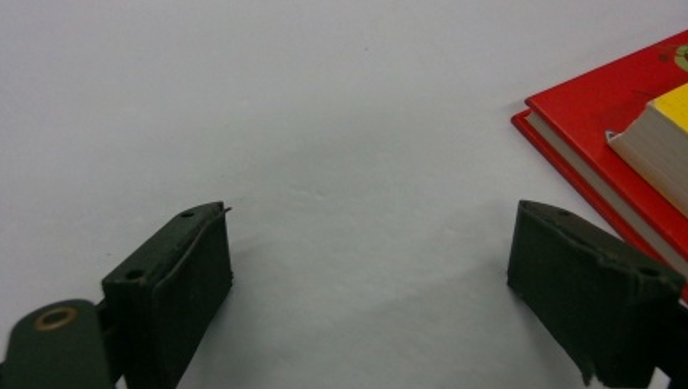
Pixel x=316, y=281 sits ten centimetres from the camera.
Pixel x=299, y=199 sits eleven centimetres from the camera.
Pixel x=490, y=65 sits fourteen centimetres from the camera.
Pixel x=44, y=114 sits thirteen centimetres from the camera.
